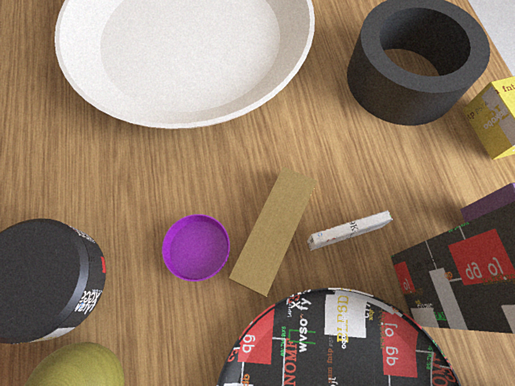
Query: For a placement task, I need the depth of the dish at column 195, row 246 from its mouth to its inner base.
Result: 1.1 cm
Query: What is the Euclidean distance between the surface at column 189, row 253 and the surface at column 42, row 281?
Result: 10.0 cm
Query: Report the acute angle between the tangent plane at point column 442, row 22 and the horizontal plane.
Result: 90°
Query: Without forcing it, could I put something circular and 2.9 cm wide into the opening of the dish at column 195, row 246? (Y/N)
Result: Y
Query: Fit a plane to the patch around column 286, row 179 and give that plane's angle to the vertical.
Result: 90°
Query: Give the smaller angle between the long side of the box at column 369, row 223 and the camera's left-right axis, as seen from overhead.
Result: 18°
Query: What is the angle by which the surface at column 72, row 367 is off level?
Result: 37°
